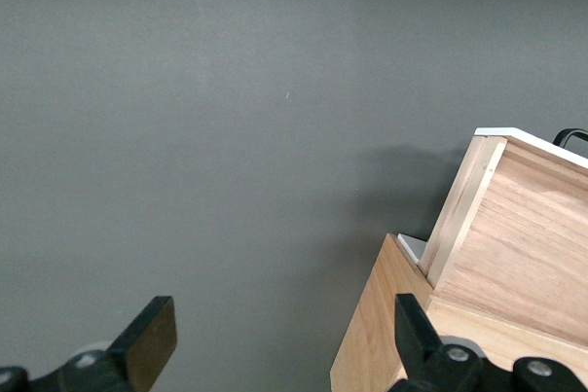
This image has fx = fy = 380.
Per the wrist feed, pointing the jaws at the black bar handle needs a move up.
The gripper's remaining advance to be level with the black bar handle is 0.261 m.
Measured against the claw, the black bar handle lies right.
